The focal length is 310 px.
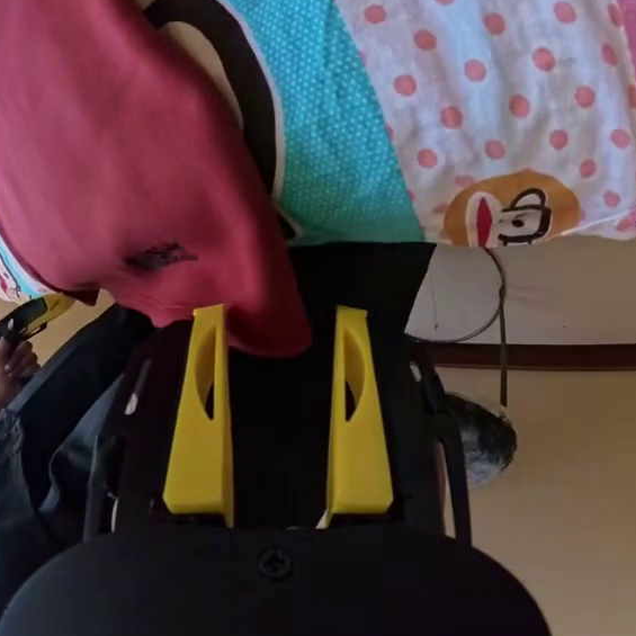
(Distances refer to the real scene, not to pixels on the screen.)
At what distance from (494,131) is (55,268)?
433 mm

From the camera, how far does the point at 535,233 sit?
6.33 inches

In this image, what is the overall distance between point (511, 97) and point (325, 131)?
0.292 ft

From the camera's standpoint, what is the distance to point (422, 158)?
0.455ft

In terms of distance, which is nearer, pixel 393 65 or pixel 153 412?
pixel 153 412

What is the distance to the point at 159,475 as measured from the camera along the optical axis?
0.060 meters

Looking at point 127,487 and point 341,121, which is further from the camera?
point 341,121

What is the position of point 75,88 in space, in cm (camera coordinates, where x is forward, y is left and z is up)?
(14.4, 16.6, 16.8)

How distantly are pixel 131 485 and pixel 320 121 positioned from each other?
0.539 feet

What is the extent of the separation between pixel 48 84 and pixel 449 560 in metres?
0.336

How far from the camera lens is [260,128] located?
0.148 meters

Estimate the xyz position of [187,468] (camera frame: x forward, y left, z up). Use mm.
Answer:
(62, 29, -34)

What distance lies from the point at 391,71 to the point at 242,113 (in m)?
0.080

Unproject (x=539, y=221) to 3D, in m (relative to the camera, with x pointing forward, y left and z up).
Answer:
(0.151, -0.127, 0.054)

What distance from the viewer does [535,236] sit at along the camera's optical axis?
0.532 feet

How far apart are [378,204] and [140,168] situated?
6.16 inches

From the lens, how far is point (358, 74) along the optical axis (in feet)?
0.392

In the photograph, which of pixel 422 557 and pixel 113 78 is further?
pixel 113 78

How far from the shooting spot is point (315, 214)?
182mm

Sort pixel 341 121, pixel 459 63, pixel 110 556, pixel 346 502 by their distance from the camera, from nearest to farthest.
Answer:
pixel 110 556 → pixel 346 502 → pixel 459 63 → pixel 341 121

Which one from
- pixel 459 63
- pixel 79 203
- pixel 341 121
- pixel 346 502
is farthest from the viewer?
pixel 79 203

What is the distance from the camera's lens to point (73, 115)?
0.159m

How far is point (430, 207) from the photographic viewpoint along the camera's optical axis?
0.163 m
